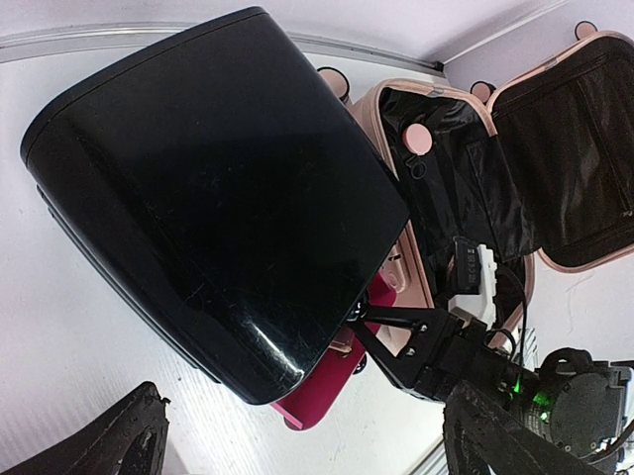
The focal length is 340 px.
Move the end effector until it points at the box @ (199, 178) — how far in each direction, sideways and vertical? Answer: left 51 mm and up 44 mm
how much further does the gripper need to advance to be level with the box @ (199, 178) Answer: 89 mm
